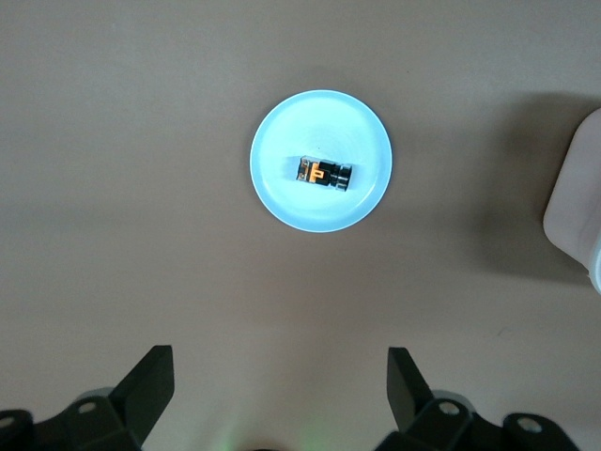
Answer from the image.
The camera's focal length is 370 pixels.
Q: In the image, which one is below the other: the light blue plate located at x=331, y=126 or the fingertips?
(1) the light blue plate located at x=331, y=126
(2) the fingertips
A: 2
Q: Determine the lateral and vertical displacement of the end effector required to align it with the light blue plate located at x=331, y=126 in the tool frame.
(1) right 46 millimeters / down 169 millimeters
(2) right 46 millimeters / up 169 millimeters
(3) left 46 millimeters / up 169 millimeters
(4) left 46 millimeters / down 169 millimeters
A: 2
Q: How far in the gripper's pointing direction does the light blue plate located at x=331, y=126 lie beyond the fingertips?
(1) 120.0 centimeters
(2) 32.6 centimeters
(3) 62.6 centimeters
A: 2
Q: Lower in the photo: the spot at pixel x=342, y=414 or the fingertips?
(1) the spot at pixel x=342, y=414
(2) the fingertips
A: 1
